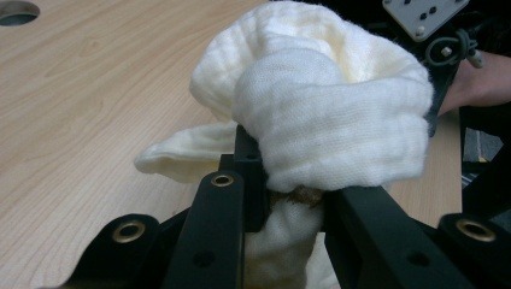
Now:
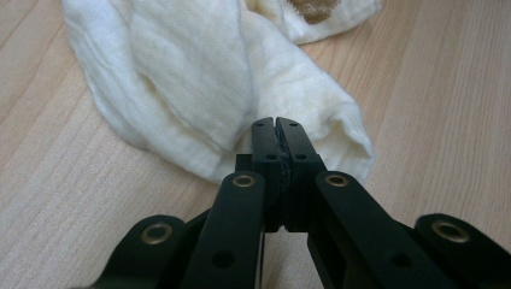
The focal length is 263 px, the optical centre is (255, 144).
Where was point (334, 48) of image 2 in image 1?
hidden
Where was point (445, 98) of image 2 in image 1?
hidden
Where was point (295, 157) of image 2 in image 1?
moved
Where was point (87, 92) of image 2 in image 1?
hidden
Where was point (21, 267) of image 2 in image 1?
out of view
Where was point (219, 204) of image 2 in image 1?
on the gripper
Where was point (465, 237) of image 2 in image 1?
on the gripper
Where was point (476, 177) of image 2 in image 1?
out of view
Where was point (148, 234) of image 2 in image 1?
on the gripper
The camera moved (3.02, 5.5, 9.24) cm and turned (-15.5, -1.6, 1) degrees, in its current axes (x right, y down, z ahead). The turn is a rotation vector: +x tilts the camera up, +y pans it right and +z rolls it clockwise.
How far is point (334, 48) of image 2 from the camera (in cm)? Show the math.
Same point in image 1: hidden, so can't triangulate
Depth by eye: about 13.8 cm
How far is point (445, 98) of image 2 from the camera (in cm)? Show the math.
Same point in image 1: hidden, so can't triangulate
Depth by eye: about 14.0 cm
